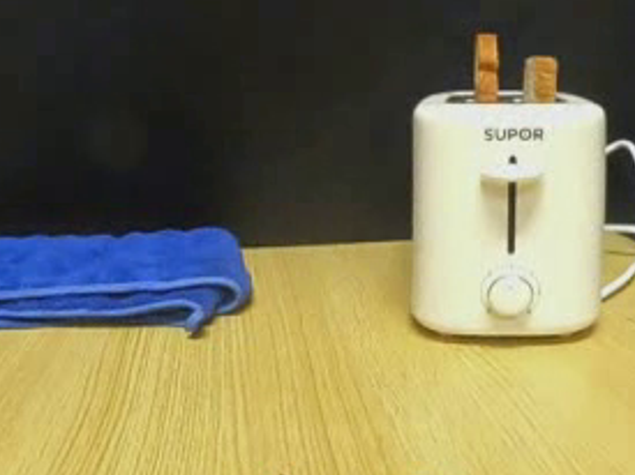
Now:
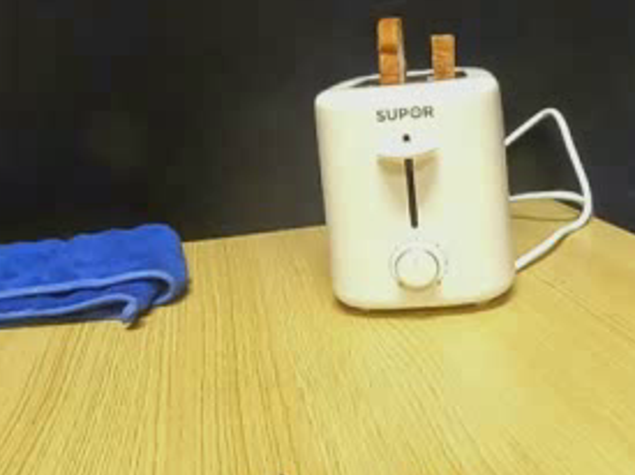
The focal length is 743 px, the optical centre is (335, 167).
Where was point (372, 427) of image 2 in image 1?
[471, 457]
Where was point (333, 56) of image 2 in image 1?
[423, 68]
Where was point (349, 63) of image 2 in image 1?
[441, 76]
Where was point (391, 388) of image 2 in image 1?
[484, 418]
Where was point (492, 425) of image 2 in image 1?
[600, 464]
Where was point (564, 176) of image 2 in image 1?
out of view
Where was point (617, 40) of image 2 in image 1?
out of view
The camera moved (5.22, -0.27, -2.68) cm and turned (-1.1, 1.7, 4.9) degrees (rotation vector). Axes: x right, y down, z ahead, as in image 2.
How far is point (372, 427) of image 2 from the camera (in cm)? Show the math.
In image 1: (471, 457)
Lens distortion: too large to triangulate
Estimated depth ≈ 36.7 cm
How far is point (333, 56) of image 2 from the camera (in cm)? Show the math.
In image 1: (423, 68)
Lens distortion: too large to triangulate
Estimated depth ≈ 78.7 cm
